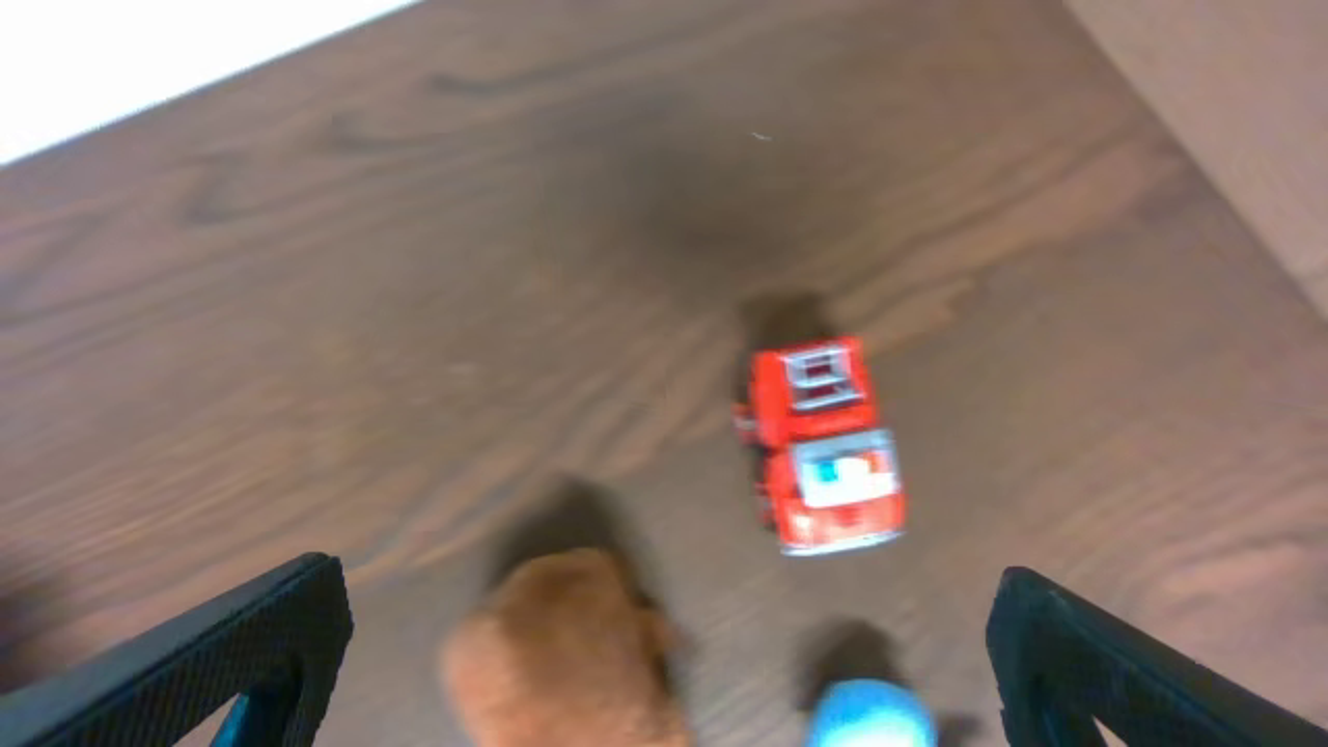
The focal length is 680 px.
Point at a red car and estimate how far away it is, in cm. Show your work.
Pixel: (810, 422)
Endpoints: (790, 349), (847, 548)
Size in the image = sqrt((847 - 790)**2 + (548 - 349)**2) = 207 px
Actual size ~ 9.1 cm
Depth = focal length * actual size / size in the image = 680 * 9.1 / 207 = 29.9 cm
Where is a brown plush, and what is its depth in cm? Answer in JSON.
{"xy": [555, 652], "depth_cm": 28.3}
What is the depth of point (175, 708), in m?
0.07
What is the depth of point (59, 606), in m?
0.35
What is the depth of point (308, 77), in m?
0.43
